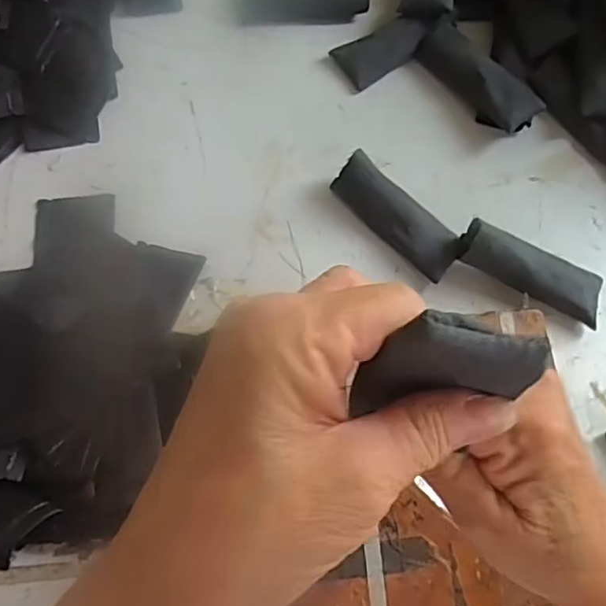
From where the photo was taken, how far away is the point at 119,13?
1.623 ft

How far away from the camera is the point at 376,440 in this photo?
15.0cm

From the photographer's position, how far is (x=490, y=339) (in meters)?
0.144

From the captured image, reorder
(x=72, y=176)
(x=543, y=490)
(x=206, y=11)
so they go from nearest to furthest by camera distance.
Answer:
(x=543, y=490) < (x=72, y=176) < (x=206, y=11)

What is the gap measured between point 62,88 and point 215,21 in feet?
0.465

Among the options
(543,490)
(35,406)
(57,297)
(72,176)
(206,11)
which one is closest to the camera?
(543,490)

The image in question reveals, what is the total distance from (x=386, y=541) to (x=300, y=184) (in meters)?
0.256

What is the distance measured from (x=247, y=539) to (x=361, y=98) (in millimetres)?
410

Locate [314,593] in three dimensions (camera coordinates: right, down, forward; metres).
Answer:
(0.006, 0.163, 0.336)

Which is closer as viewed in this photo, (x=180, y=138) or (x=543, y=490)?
(x=543, y=490)

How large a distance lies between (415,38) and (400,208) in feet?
0.531

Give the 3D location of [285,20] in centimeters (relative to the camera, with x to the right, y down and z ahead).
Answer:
(-1.5, -24.1, 50.2)

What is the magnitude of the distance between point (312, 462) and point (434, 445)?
0.037 meters

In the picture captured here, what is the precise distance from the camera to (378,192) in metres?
0.417

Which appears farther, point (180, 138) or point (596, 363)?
point (180, 138)

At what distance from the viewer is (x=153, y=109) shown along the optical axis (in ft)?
1.532

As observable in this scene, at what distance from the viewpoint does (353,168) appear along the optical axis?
42.1 centimetres

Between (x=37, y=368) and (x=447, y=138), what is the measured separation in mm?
339

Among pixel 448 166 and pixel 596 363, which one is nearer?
pixel 596 363

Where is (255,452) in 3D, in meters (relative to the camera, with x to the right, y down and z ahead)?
(-0.011, 0.034, 0.135)

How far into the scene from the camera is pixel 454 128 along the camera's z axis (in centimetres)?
46.9

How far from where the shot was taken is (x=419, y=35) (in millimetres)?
480

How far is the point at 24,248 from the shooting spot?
0.423 metres
